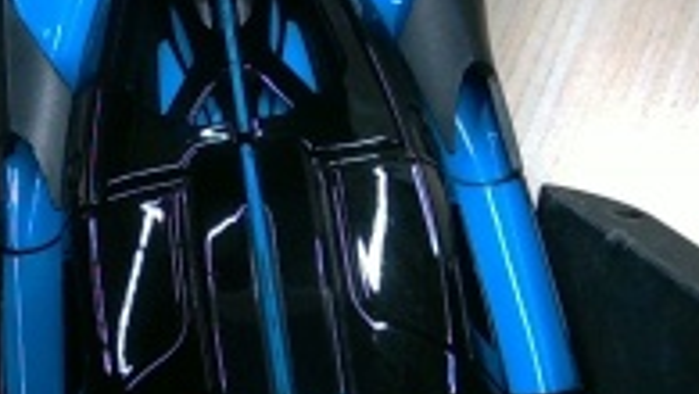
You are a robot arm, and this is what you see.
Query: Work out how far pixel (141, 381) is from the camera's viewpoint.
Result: 78 mm
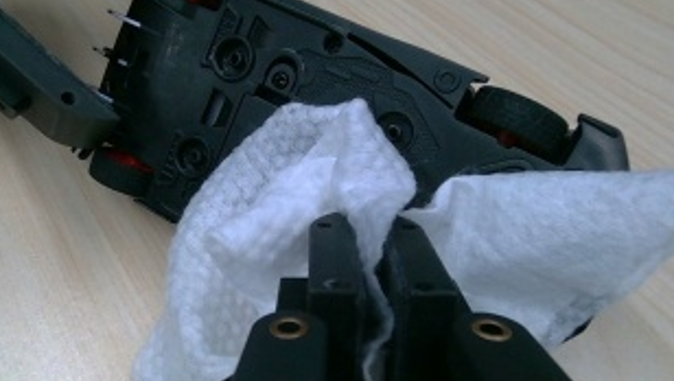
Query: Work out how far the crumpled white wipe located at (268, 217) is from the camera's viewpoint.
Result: 92 mm
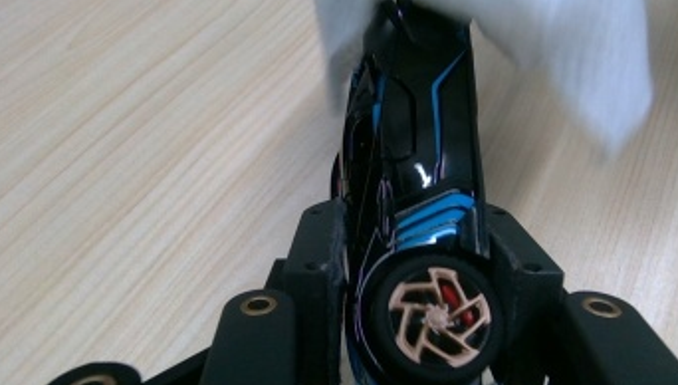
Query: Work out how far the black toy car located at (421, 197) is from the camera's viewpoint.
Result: 84 mm
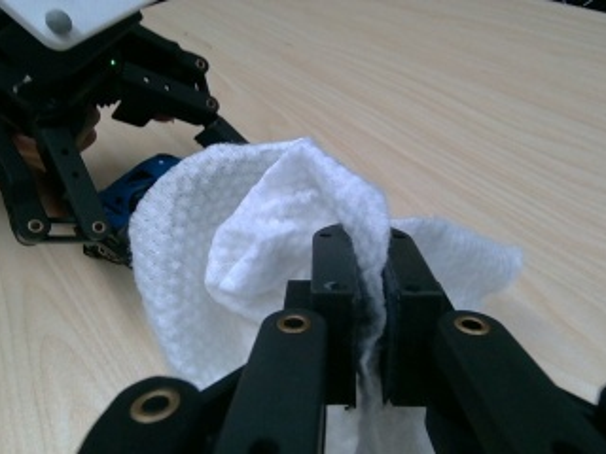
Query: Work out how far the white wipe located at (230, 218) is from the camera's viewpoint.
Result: 125 mm
